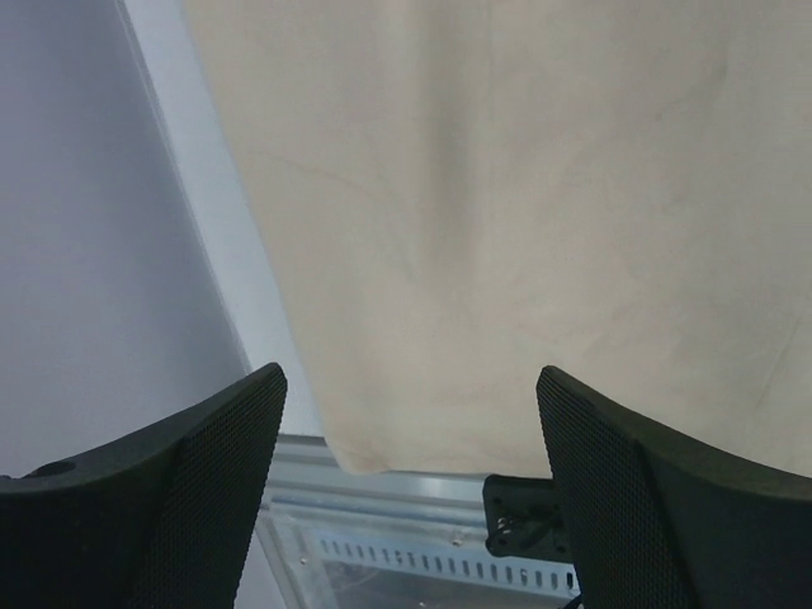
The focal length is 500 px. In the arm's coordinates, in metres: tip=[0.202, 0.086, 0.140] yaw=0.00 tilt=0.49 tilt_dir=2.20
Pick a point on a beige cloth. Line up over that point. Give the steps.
Beige cloth: at (505, 189)
Going straight down, the gripper lands at: (485, 241)
Gap right in the image ≈ 0.008 m
Gap up in the image ≈ 0.028 m
Image right, in the arm's axes = (cos(yaw), sin(yaw)) = (cos(0.00), sin(0.00)) = (1.000, 0.000)
Image up, in the arm's axes = (-sin(yaw), cos(yaw)) = (0.000, 1.000)
Move = gap right × image right + gap up × image up = 0.008 × (1.000, 0.000) + 0.028 × (0.000, 1.000) = (0.008, 0.028) m
New position = tip + move = (0.202, 0.086) + (0.008, 0.028) = (0.210, 0.114) m
Length of the move = √(0.008² + 0.028²) = 0.029 m
Already lined up (within 0.02 m)? 0.029 ≥ 0.02, so no
